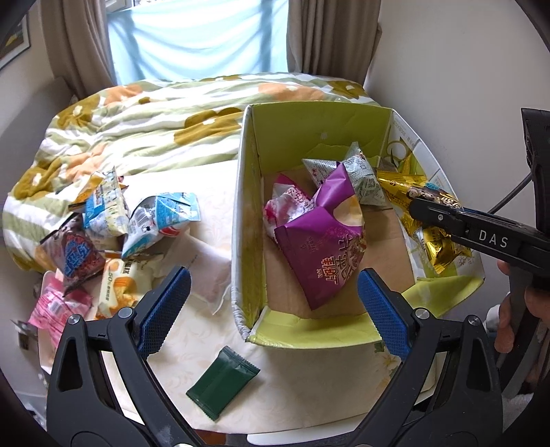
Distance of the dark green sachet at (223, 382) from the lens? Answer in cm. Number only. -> 18.2
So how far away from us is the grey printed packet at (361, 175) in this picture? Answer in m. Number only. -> 0.279
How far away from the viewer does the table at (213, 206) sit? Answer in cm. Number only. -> 34.0
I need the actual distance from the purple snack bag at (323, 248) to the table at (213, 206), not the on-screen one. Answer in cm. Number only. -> 21.1
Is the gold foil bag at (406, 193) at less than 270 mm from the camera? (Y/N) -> Y
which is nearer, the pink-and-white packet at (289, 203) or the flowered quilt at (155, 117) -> pink-and-white packet
